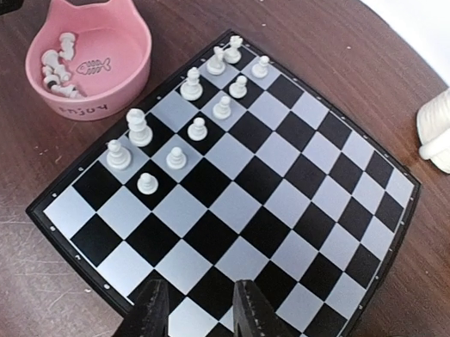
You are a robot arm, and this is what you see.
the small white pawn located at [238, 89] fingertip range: 0.21 m.
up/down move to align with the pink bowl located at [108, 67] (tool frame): 0.04 m up.
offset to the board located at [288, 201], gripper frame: 0.08 m to the right, 0.06 m down and 0.13 m forward.
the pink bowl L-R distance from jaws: 0.09 m to the left.
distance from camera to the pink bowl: 0.28 m.
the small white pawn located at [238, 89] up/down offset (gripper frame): 0.02 m up.
